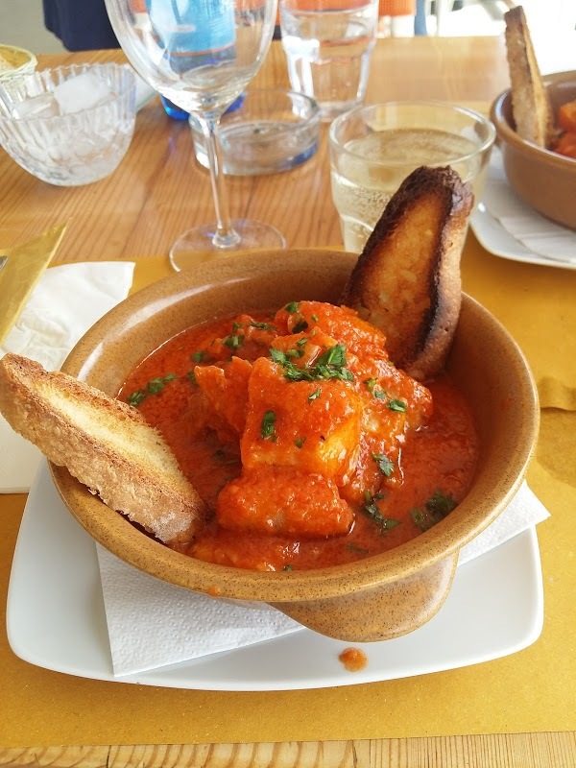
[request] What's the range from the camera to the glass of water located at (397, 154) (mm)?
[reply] 650 mm
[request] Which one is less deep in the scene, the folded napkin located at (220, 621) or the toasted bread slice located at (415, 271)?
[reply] the folded napkin
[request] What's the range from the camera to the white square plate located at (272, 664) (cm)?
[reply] 39.6 cm
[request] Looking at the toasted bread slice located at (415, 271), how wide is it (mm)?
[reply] 45 mm
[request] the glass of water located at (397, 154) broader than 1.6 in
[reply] yes
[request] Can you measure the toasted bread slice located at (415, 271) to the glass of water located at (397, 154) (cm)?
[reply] 19.3 cm
